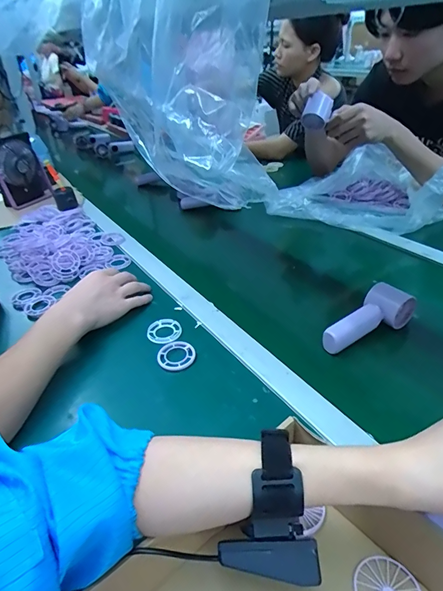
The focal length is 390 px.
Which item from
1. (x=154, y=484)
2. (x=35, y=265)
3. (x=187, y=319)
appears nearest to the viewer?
(x=154, y=484)

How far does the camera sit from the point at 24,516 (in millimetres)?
212

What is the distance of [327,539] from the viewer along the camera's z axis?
1.121ft

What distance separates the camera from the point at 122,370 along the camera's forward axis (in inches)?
21.31

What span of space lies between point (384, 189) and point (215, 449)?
3.011ft

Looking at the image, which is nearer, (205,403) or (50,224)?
(205,403)

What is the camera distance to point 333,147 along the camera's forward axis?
3.701ft

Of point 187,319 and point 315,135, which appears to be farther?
point 315,135

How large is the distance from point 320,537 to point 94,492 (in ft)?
0.705

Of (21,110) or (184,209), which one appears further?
(21,110)

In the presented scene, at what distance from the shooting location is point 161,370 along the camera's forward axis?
534 millimetres

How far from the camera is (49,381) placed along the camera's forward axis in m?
0.504

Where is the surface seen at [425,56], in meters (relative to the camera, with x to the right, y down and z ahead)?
(0.437, -0.511, 0.825)

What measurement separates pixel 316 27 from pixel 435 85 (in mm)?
460

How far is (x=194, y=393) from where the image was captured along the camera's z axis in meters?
0.505

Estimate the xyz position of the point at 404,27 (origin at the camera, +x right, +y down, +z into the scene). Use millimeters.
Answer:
(357, -523, 753)

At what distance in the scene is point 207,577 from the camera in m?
0.321

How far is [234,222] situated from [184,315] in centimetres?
51.4

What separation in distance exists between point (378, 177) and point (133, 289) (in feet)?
2.499

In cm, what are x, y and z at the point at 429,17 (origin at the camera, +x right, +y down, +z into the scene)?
(39.9, -53.3, 73.9)

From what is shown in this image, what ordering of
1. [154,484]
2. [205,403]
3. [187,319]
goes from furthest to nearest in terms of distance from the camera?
[187,319] > [205,403] > [154,484]

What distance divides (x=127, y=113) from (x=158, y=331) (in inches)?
12.23

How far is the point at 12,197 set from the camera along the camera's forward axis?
1.097 metres
